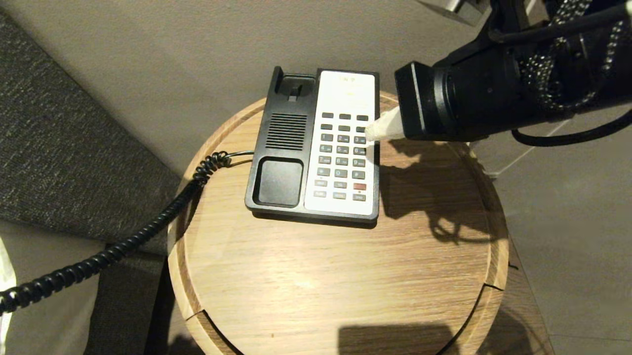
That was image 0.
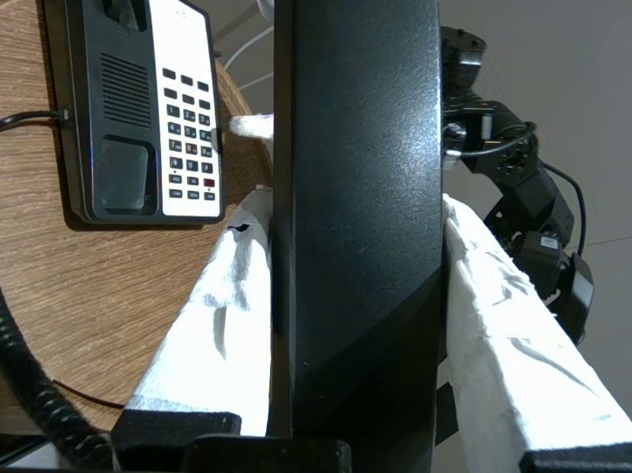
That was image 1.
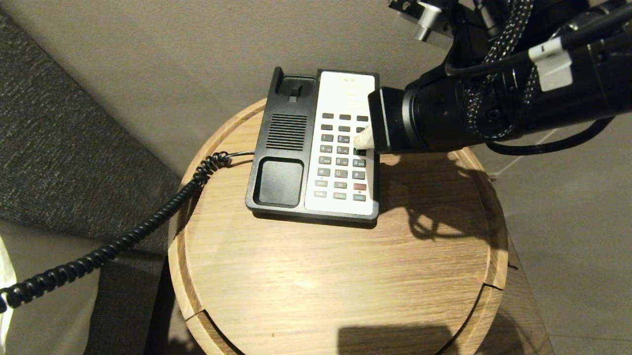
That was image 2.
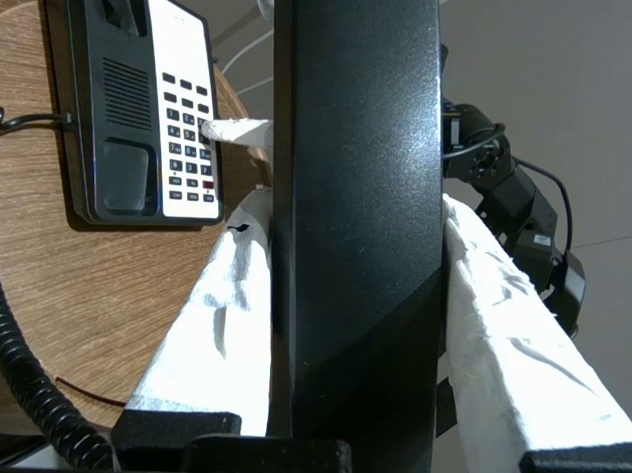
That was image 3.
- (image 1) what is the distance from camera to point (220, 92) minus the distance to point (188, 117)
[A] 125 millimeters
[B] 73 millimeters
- A
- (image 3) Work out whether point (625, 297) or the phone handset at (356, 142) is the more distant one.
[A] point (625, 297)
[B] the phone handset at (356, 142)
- A
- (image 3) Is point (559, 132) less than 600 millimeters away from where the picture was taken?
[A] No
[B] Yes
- A
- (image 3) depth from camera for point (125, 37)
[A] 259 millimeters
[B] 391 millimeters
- B
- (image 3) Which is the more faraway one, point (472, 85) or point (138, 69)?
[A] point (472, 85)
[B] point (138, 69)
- A
